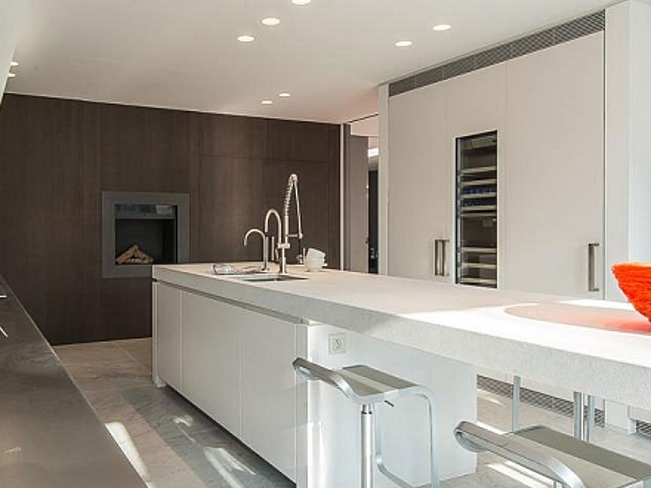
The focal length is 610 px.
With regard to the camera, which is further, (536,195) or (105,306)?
(105,306)

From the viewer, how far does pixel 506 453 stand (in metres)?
1.37

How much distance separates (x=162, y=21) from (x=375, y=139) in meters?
5.75

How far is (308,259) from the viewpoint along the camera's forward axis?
3900 mm

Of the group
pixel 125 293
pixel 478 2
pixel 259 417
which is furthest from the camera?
pixel 125 293

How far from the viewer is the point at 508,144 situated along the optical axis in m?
4.36

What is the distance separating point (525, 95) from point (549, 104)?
0.19 meters

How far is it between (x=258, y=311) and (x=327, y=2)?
6.02 feet

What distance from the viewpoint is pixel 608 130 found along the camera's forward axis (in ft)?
12.4

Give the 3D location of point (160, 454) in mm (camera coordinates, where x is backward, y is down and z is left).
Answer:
(-2966, 1063, 841)

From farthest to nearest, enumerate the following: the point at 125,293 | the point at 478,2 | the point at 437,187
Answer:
the point at 125,293 > the point at 437,187 > the point at 478,2

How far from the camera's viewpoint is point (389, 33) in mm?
4042

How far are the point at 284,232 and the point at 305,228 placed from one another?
3.35 metres

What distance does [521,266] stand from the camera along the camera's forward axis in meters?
4.29

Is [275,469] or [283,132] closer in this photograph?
[275,469]

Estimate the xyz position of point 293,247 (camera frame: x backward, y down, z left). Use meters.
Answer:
(-7.01, 0.04, 0.40)

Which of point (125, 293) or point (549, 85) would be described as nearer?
point (549, 85)

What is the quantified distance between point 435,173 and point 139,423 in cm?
292

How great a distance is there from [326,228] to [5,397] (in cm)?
624

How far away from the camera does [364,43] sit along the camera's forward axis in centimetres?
425

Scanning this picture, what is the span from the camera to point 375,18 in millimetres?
3754

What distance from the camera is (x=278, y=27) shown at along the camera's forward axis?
384 cm

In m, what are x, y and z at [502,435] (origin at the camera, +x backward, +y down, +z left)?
(-1.43, 0.43, -0.39)
